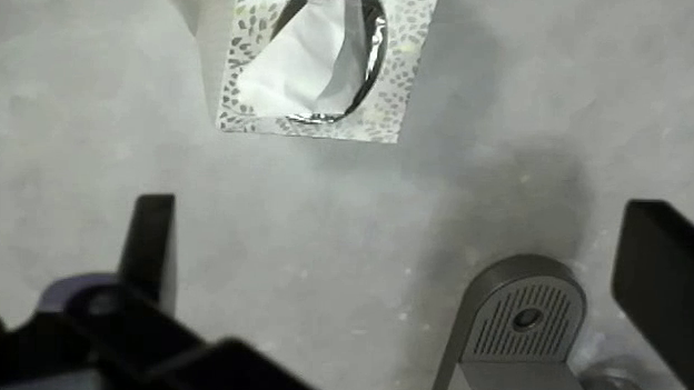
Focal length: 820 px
Estimate the distance between the camera and the spot at column 65, row 66. -> About 22.0 inches.
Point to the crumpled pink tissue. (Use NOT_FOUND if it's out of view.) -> NOT_FOUND
how far is it the spot at column 118, row 259 to the spot at column 400, row 68 -> About 12.4 inches.
Locate the tissue and estimate the distance from the camera (inches). (Use NOT_FOUND if it's out of view.) -> column 306, row 59, 16.9 inches
